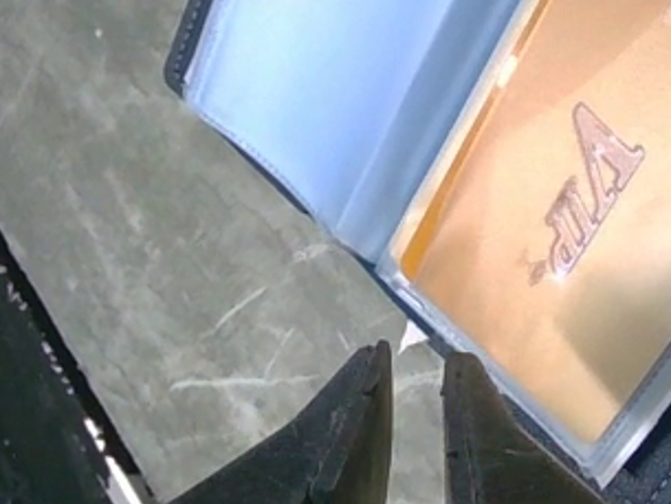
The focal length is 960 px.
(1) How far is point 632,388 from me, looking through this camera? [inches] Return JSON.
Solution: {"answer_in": 6.5}
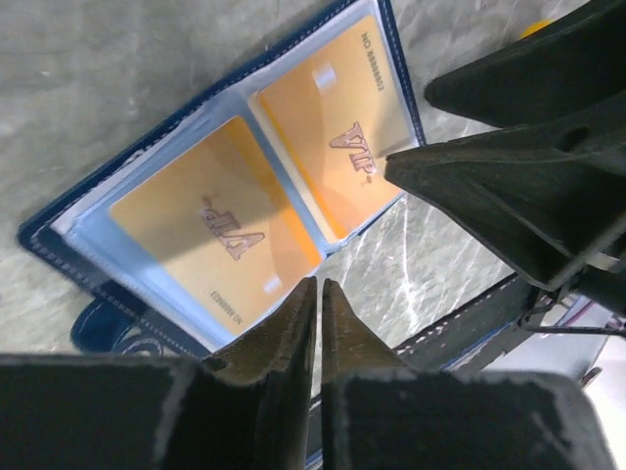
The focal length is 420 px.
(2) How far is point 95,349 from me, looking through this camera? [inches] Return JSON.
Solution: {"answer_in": 6.7}
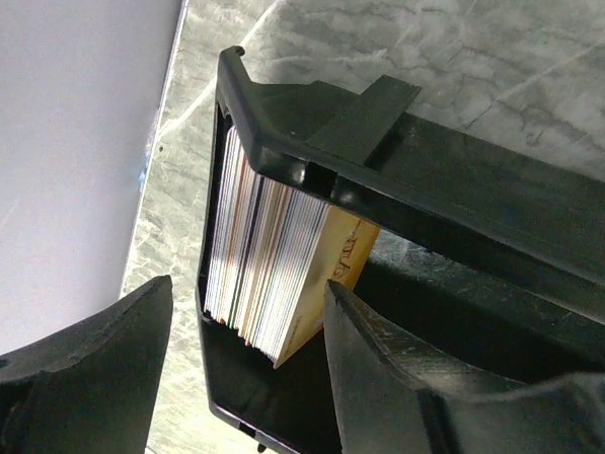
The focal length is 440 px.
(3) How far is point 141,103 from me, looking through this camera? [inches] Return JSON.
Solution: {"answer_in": 9.5}
